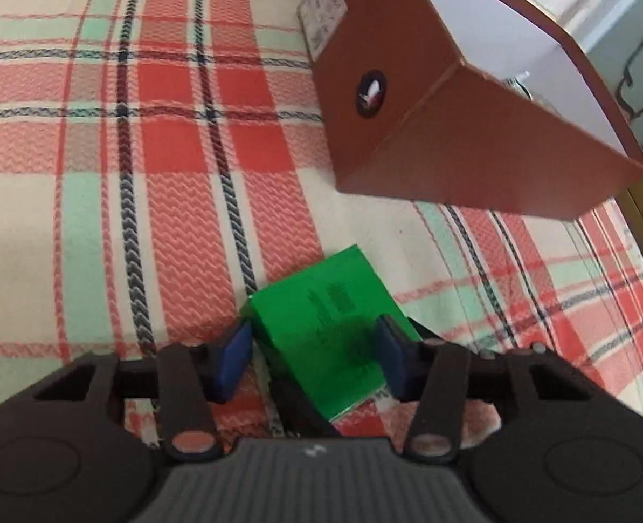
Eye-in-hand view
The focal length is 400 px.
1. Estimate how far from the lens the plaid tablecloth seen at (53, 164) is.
15.6 centimeters
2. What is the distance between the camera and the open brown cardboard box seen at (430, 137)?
18.5 centimeters
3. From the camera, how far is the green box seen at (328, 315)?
16.4 centimeters
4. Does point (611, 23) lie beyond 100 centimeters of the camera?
no
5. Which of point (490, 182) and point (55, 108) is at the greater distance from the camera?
point (490, 182)
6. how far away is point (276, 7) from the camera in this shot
27.8 centimeters
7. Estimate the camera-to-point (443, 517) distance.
4.6 centimeters
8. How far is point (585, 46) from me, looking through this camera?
53.6 centimeters
